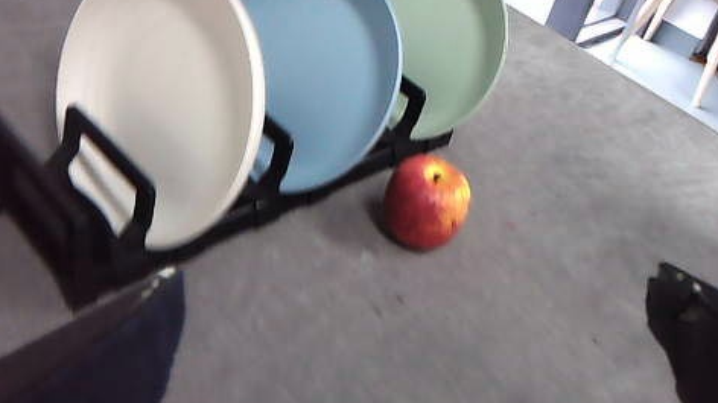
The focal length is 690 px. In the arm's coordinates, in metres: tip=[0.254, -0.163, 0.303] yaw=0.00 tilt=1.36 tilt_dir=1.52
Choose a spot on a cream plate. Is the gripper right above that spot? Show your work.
Cream plate: pixel (158, 98)
Going straight down, the gripper lands: below the image
Gap right in the image ≈ -0.150 m
Gap up in the image ≈ 0.359 m
Image right, in the arm's axes = (cos(yaw), sin(yaw)) = (cos(0.00), sin(0.00)) = (1.000, 0.000)
Image up, in the arm's axes = (-sin(yaw), cos(yaw)) = (0.000, 1.000)
Move = gap right × image right + gap up × image up = -0.150 × (1.000, 0.000) + 0.359 × (0.000, 1.000) = (-0.150, 0.359) m
New position = tip + move = (0.254, -0.163) + (-0.150, 0.359) = (0.104, 0.196) m
Length of the move = √((-0.150)² + 0.359²) = 0.389 m
Lined up (within 0.02 m)? 0.389 ≥ 0.02, so no
